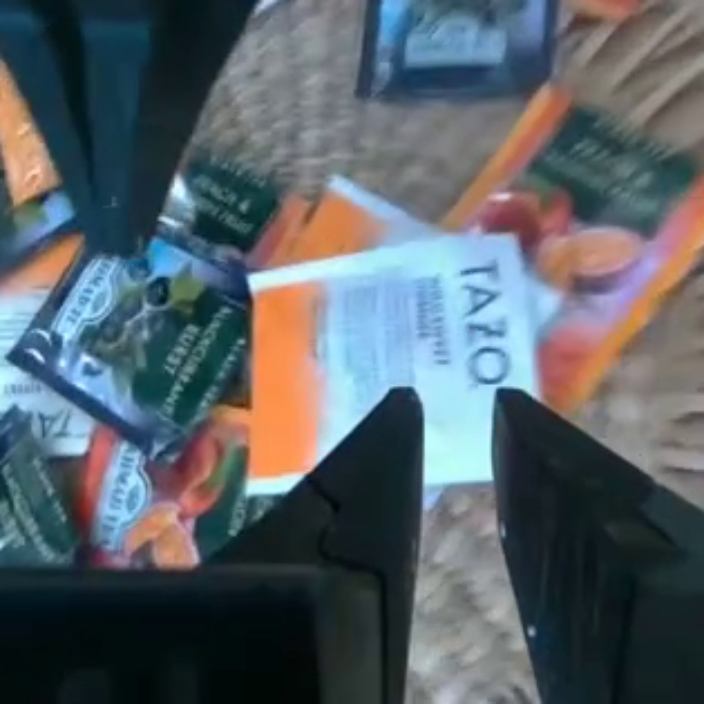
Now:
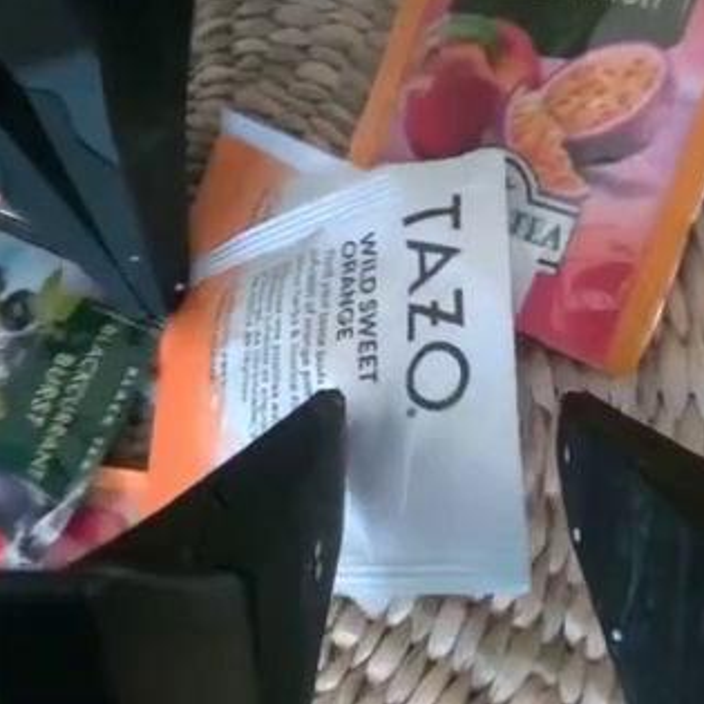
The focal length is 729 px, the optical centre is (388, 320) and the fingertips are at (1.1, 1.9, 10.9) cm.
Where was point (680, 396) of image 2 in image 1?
[618, 421]
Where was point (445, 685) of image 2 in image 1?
[442, 578]
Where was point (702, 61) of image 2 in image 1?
[661, 254]
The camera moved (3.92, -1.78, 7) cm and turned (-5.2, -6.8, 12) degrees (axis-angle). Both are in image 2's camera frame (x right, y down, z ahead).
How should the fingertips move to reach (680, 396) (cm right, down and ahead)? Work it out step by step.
In image 1: (618, 421)
Lens distortion: small
Corrected for the turn = (618, 421) rotated by (5.2, 6.8, -12) degrees = (725, 297)
Shift in y = 297 - 396 = -99 px
Pixels from centre = 297 - 320 = -23 px
Depth = (focal length × move down - pixels from centre × move ahead) / shift = (729 × (-1.78) - (-23) × 7) / (-99) = (-1297.62 - (-161)) / (-99) = -1136.62 / (-99) = 11.5 cm
Right of the camera = (x - centre x) × depth / focal length = (680 - 388) × 11.5 / 729 = 4.6 cm
Down from the camera = (y - centre y) × depth / focal length = (396 - 320) × 11.5 / 729 = 1.2 cm
Offset = (right, down, depth) - fingertips = (4.6, 1.2, 11.5) - (1.1, 1.9, 10.9) = (3.5, -0.7, 0.6) cm
Between the fingers? maybe
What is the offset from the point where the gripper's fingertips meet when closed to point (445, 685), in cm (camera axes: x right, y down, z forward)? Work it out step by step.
In image 1: (442, 578)
Lens distortion: small
Corrected for the turn = (442, 578) rotated by (5.2, 6.8, -12) degrees = (573, 485)
Shift in y = 485 - 685 = -200 px
Pixels from centre = 485 - 320 = 165 px
Depth = (focal length × move down - pixels from centre × move ahead) / shift = (729 × (-1.78) - 165 × 7) / (-200) = (-1297.62 - 1155) / (-200) = -2452.62 / (-200) = 12.3 cm
Right of the camera = (x - centre x) × depth / focal length = (445 - 388) × 12.3 / 729 = 1.0 cm
Down from the camera = (y - centre y) × depth / focal length = (685 - 320) × 12.3 / 729 = 6.2 cm
Offset = (right, down, depth) - fingertips = (1.0, 6.2, 12.3) - (1.1, 1.9, 10.9) = (-0.1, 4.3, 1.4) cm
Between the fingers? no
